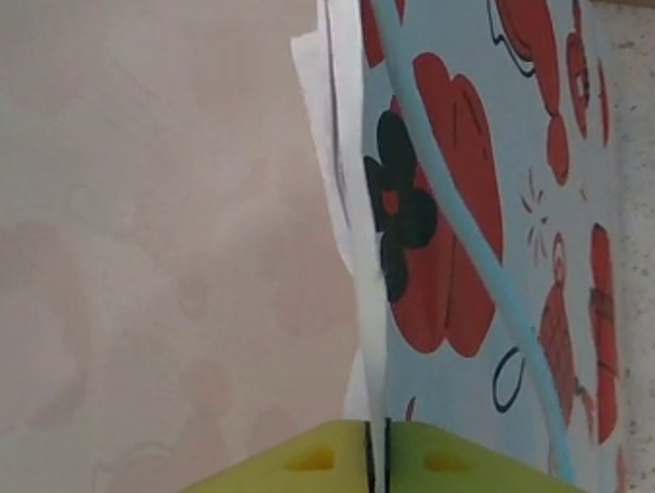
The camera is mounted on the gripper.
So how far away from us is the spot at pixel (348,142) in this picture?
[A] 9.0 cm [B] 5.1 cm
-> A
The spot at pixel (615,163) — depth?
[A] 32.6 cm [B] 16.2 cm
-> A
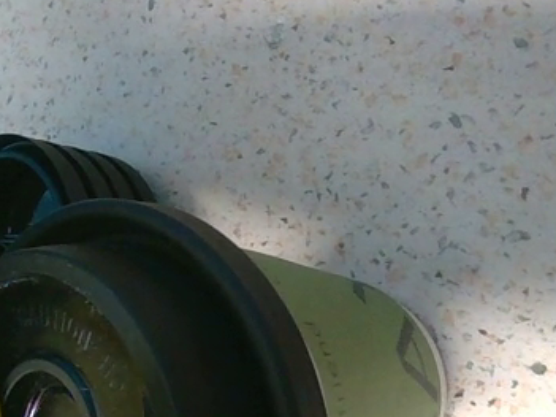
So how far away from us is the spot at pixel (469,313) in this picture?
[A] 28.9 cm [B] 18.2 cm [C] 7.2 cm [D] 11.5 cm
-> B
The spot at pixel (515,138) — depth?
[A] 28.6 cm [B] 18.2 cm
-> B
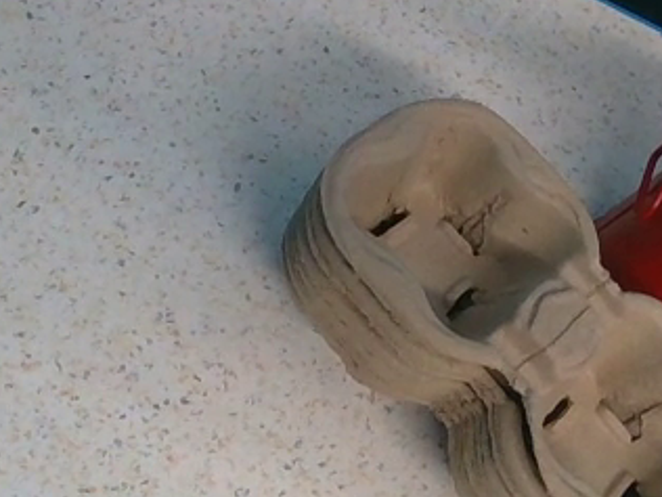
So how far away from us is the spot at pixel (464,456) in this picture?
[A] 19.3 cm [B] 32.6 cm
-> B
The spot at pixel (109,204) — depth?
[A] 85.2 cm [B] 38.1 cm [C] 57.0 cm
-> B
